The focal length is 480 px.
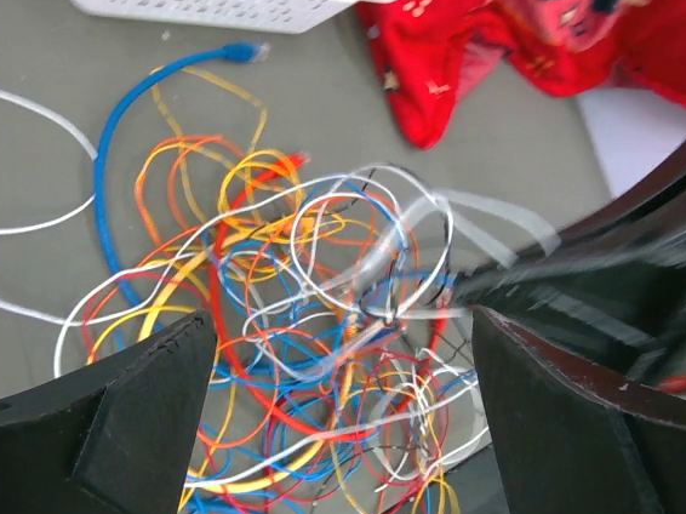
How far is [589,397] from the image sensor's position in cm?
7.9

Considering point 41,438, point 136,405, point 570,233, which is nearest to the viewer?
point 41,438

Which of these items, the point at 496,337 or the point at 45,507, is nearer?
the point at 45,507

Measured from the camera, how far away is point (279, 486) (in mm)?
323

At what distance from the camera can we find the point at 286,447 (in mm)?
330

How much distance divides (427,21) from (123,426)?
463 millimetres

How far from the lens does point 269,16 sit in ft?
1.233

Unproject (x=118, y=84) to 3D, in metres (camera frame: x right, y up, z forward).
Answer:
(-0.159, 0.122, 0.331)

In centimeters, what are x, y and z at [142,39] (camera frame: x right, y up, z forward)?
(-14.9, 16.2, 34.9)

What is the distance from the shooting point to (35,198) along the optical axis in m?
0.287

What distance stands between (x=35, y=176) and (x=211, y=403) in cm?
18.1

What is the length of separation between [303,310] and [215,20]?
9.32 inches

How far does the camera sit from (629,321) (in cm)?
18.9

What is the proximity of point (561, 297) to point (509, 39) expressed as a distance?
1.562 feet

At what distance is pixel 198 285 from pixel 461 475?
28.0 cm

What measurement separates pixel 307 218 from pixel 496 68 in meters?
0.365

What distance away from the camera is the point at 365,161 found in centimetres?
43.9

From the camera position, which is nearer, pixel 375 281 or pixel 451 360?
pixel 375 281

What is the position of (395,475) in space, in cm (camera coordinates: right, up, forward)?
(4.2, -17.5, 37.6)

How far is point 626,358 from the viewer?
0.192 meters

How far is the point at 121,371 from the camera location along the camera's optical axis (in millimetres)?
94

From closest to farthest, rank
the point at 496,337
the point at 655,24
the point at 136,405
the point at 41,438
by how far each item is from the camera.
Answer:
1. the point at 41,438
2. the point at 136,405
3. the point at 496,337
4. the point at 655,24

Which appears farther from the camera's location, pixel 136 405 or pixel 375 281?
pixel 375 281
